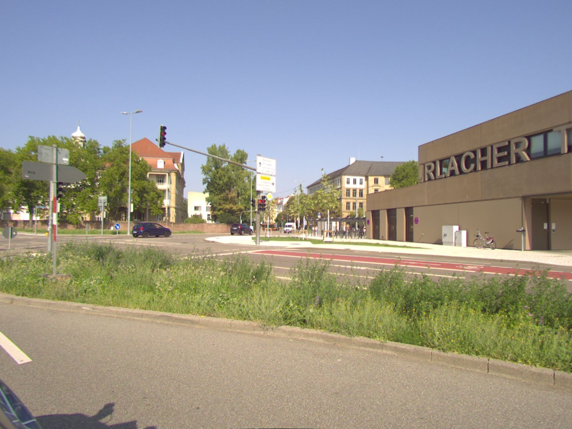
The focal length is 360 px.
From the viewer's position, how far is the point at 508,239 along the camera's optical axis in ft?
65.6

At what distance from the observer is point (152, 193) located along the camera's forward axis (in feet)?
258

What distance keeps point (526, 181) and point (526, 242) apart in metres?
3.15

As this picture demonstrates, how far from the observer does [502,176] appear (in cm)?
2046

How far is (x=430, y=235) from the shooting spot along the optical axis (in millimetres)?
26589

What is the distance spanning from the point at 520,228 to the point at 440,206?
676 cm

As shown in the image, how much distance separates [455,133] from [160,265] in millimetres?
22208

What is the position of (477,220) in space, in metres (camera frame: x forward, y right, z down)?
(22.24, 11.87, 0.33)

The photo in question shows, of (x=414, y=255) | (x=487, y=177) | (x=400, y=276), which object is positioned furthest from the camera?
(x=487, y=177)

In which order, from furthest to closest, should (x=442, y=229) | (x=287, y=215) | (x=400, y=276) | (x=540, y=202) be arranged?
(x=287, y=215) → (x=442, y=229) → (x=540, y=202) → (x=400, y=276)

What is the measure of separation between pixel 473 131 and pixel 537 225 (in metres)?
6.73

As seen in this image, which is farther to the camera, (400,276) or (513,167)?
(513,167)

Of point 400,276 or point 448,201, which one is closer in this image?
point 400,276

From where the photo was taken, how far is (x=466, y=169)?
2322 cm

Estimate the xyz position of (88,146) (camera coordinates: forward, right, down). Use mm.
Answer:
(73964, -41197, -13784)

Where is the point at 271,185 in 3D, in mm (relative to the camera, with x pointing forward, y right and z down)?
(25632, -1016, -2009)

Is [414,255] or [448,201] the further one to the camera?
[448,201]

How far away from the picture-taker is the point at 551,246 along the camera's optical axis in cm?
1956

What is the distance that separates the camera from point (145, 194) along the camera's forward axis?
7770 centimetres

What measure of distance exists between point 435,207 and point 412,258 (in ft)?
39.1

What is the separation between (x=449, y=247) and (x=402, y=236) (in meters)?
7.77

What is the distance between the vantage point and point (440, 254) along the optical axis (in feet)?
56.6

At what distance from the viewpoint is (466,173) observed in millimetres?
23495
